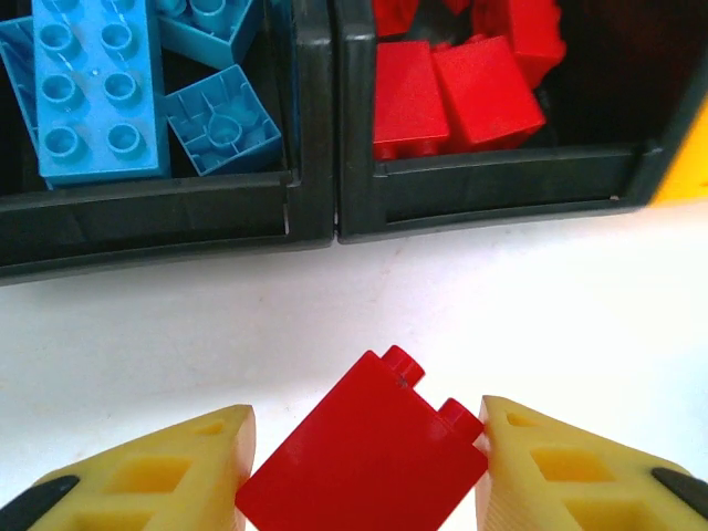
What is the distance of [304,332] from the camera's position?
0.547 feet

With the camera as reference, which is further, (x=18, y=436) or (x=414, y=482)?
(x=18, y=436)

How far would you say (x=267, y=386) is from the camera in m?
0.161

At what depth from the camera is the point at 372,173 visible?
128mm

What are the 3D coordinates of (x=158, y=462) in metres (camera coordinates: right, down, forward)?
(-0.033, 0.033, 0.072)

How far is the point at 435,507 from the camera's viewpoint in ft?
0.258

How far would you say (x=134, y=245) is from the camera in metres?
0.131

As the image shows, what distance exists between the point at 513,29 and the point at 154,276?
16.6cm

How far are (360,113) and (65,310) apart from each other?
12.7 cm

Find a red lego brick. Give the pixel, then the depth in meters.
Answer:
(360, 459), 0.080 meters

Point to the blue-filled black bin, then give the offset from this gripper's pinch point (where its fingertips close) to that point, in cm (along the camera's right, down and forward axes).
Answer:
(145, 216), offset (-6.3, -4.9, 3.3)

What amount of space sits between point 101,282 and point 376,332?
0.344 feet

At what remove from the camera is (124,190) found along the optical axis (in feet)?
0.406

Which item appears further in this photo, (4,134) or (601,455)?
(4,134)

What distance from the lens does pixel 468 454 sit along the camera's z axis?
8.1cm

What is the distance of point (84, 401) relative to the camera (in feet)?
0.497

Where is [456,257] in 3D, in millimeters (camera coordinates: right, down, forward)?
(42, -3, 181)

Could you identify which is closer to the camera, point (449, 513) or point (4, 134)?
point (449, 513)

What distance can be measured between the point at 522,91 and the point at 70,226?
158 millimetres
